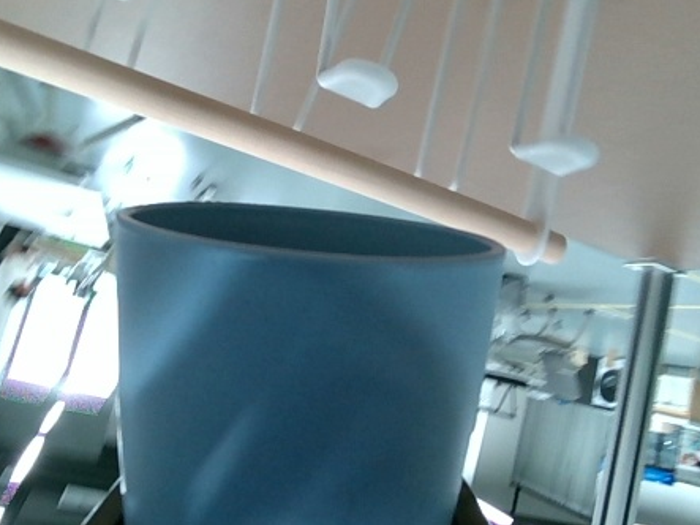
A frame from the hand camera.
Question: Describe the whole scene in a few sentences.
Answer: A large blue cup fills the lower middle of the view, and a light wooden rod slants above it with white plastic hooks and cords in front of a beige surface. The background is a blurry, tilted view of a room with bright windows or lights on the left, and a metal post and assorted equipment on the right.

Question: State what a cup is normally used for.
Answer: It is normally used to hold drinks.

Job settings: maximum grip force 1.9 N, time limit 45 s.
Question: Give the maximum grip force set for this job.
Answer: 1.9 N

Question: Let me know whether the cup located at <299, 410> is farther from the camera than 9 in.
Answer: no

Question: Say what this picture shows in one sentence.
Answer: A blue cup is seen up close beneath a wooden rod with white hooks and cords, with a cluttered indoor room behind it.

